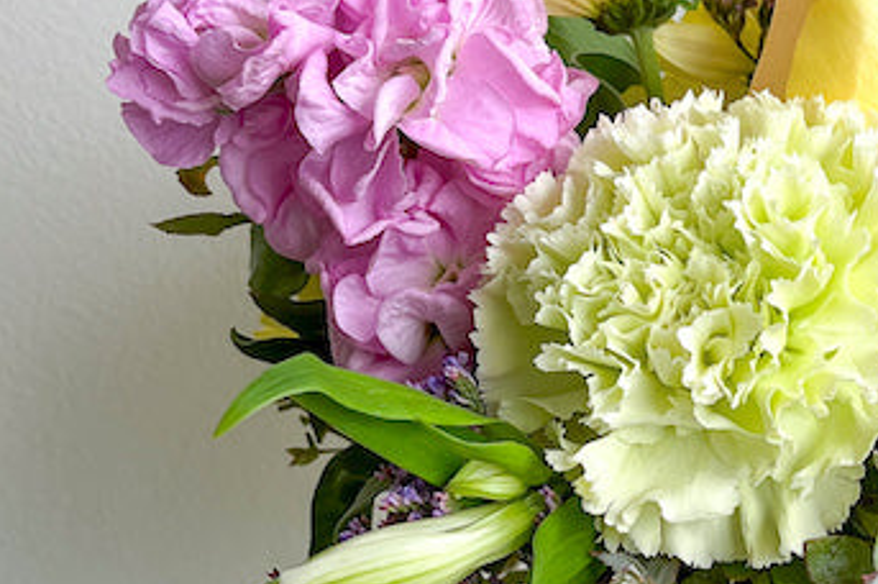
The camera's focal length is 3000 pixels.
The green-white carnation at pixel (715, 324) lies at roughly 18.5 in from the camera.
The straight-line distance between the green-white carnation at pixel (715, 324) and the flower arrangement at pixel (789, 252) is 0.6 in.
